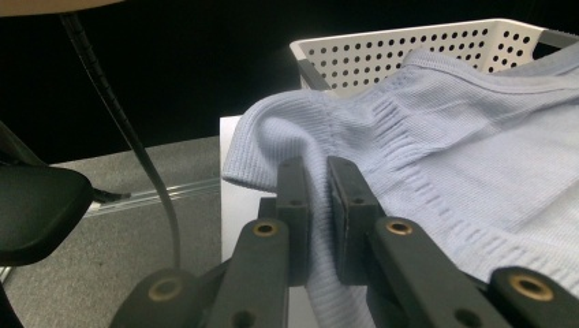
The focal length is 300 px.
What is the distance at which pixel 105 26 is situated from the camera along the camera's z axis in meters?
0.997

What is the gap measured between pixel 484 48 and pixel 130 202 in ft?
4.221

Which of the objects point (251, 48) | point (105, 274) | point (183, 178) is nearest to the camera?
point (105, 274)

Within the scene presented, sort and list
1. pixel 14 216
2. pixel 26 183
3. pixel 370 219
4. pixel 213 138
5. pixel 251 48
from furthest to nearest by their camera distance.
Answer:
pixel 213 138, pixel 251 48, pixel 26 183, pixel 14 216, pixel 370 219

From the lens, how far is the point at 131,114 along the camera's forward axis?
1212mm

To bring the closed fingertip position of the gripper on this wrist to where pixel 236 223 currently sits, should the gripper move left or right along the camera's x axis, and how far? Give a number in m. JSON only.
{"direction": "left", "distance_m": 0.051}

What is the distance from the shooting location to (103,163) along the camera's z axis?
4.839 feet

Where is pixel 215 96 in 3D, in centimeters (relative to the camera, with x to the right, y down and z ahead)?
(-30.7, -28.0, 123.7)

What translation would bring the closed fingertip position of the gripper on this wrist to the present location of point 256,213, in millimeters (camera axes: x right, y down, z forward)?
(-36, 36, 138)

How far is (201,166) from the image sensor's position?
4.541 feet

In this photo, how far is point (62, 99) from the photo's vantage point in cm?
112.1

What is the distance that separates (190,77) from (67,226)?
1.035 meters

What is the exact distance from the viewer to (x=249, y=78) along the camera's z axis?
121.9 centimetres

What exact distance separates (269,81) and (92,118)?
0.738 meters

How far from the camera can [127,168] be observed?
55.93 inches

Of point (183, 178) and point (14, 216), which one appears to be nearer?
point (14, 216)

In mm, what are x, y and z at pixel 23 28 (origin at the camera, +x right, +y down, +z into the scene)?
(-858, -439, 957)

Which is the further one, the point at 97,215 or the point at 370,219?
the point at 97,215

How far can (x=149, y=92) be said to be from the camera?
116.9cm

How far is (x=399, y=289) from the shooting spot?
56mm

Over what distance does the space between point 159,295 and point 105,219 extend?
1330mm

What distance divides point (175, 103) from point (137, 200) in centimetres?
43.9

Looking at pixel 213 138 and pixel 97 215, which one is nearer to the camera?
pixel 97 215

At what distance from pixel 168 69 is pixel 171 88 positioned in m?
0.080

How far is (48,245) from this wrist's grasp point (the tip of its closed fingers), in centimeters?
21.7

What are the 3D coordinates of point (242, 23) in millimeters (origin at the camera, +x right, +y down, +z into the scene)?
(-169, -509, 1079)

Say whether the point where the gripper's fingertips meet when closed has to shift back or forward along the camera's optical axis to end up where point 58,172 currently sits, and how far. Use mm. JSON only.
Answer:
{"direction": "forward", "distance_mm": 140}
